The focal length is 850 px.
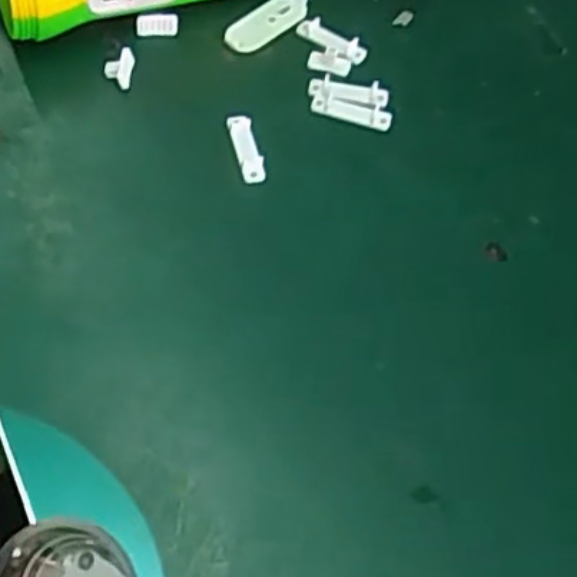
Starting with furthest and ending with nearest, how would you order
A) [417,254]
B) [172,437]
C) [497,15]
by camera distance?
[497,15], [417,254], [172,437]

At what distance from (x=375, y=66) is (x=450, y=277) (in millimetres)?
121

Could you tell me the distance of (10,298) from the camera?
0.333 metres

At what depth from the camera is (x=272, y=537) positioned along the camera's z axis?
30.4 centimetres

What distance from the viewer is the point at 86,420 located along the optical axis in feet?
1.031

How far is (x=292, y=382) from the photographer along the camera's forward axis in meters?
0.333

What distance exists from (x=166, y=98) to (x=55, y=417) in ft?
0.550

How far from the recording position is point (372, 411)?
0.329 meters

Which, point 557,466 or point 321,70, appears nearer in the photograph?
point 557,466

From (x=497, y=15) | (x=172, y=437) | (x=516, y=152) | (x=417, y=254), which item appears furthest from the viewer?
(x=497, y=15)

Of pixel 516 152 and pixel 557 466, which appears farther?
pixel 516 152

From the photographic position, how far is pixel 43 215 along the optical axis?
35.8 centimetres

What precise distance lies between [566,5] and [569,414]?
0.237 m

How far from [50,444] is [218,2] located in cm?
24.1

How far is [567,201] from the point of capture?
1.285ft

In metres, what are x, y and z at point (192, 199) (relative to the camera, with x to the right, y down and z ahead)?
(-0.042, -0.039, 0.373)

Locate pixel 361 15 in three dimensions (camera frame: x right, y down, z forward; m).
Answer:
(0.037, -0.139, 0.437)

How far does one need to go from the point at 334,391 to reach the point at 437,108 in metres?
0.164

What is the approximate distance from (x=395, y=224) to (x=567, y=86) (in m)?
0.125

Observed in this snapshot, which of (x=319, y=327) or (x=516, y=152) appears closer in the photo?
(x=319, y=327)

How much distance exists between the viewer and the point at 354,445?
1.053 feet

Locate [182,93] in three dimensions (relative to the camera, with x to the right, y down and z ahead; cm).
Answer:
(-5.1, -9.3, 40.2)

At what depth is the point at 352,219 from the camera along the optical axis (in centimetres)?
37.7
